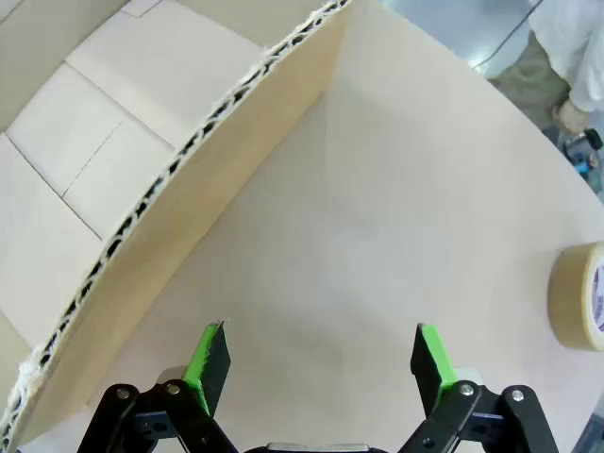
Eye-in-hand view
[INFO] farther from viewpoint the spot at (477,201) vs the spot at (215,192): spot at (477,201)
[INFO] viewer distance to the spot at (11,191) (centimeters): 23
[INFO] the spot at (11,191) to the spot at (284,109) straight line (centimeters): 26
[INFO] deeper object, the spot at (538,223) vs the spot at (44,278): spot at (538,223)
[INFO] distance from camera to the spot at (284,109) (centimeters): 21
